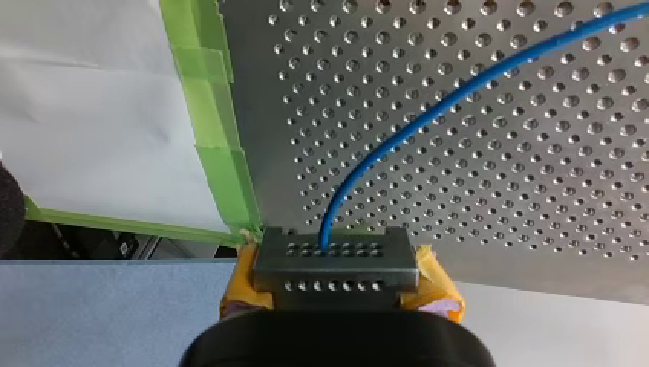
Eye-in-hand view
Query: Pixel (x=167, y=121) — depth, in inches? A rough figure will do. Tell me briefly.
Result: 15 inches from the camera.
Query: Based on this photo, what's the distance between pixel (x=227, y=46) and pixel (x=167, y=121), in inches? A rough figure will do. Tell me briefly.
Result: I'd say 4 inches.
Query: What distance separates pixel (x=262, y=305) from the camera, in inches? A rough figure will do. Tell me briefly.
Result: About 4 inches from the camera.
